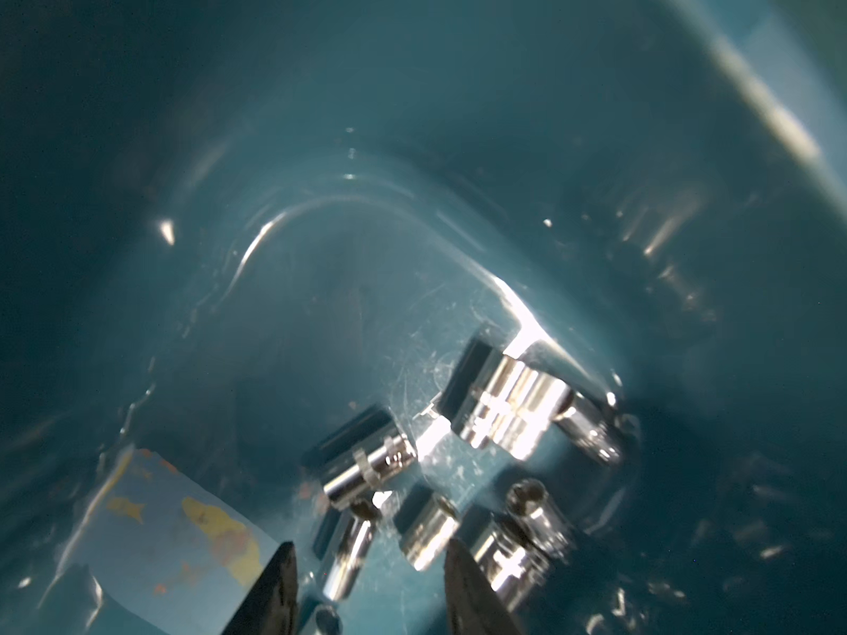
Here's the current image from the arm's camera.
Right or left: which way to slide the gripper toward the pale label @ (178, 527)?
Left.
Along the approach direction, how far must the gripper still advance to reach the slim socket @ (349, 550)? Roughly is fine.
1 cm.
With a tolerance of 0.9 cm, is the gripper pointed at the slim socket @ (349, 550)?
No.
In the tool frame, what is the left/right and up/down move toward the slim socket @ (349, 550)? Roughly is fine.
1 cm to the left and 2 cm down.
